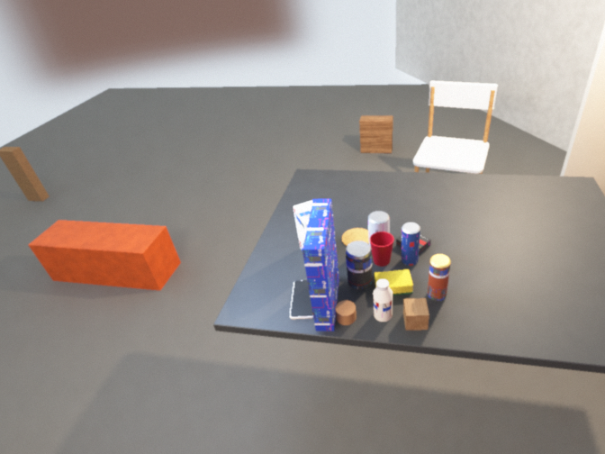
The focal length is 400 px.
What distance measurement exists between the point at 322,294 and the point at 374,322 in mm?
191

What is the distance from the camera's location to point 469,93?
2.537m

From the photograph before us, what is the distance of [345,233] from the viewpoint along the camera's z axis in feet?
4.558

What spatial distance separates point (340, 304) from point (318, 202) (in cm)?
28.4

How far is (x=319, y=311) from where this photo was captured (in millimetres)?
1029

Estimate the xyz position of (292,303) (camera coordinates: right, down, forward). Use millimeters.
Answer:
(-26, 218, 1160)

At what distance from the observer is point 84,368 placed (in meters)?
2.198

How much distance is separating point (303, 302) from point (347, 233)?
0.336 metres

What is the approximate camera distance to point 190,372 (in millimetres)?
2081

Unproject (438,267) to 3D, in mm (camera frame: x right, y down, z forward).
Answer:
(356, 107, 1022)

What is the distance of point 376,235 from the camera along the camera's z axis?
48.78 inches

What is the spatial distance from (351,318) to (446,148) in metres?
1.974

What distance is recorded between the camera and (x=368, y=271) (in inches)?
44.75

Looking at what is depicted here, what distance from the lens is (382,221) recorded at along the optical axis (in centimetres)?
122.5

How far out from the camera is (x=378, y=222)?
4.015ft

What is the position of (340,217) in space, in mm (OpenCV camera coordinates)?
(144, -34, 1476)

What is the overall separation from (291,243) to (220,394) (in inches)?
39.02

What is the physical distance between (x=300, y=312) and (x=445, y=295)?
405mm
